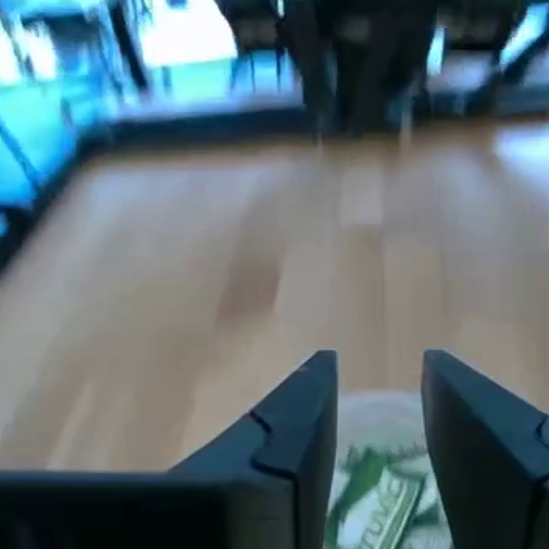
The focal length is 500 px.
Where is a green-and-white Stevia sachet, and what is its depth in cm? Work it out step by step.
Position in the image: (369, 518)
Edges: (340, 494), (409, 524)
Apparent size = sqrt((409 - 340)^2 + (524 - 494)^2) = 75 px
Actual size ≈ 3.6 cm
Distance from the camera = focal length * actual size / apparent size = 500 * 3.6 / 75 = 24.0 cm
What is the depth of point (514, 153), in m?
0.534
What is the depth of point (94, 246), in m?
0.514
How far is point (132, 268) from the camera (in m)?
0.481
